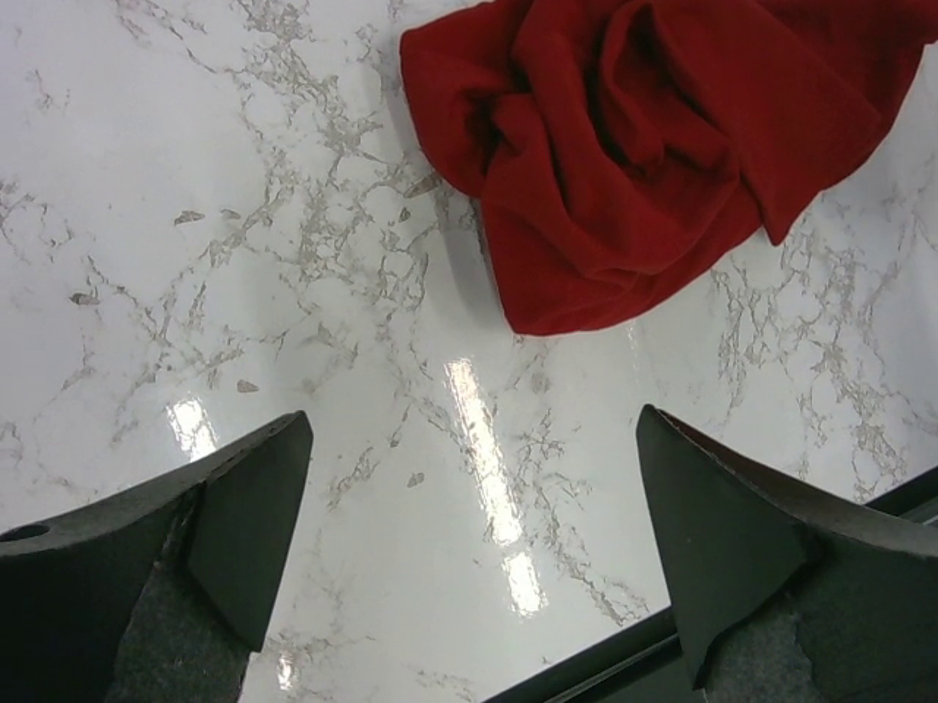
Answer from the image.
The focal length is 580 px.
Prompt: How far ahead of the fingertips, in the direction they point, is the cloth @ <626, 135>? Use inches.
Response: Looks like 7.8 inches.

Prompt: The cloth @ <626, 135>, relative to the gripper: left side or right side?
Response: right

